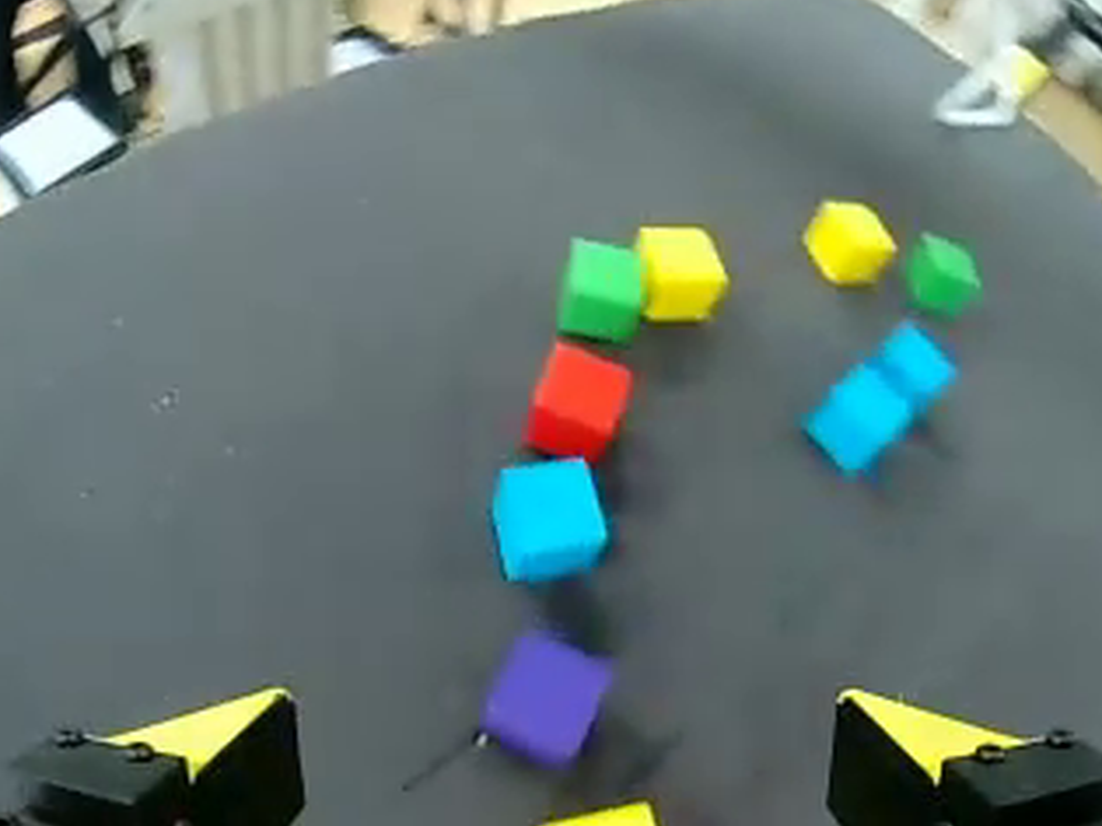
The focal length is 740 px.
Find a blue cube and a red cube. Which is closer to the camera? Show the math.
Blue cube: at (551, 523), depth ≈ 24.1 cm
Red cube: at (582, 390), depth ≈ 27.1 cm
Comparison: 24.1 < 27.1
Answer: blue cube
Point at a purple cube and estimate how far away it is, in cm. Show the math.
Pixel: (551, 687)
Endpoints: (499, 675), (593, 722)
Apparent span = √((593 − 499)² + (722 − 675)²) = 105 px
Physical span ≈ 3.1 cm
Depth = focal length × physical span / apparent span = 740 × 3.1 / 105 = 21.8 cm
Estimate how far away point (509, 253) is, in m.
0.337
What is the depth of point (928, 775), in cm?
7.4
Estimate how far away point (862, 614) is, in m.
0.283
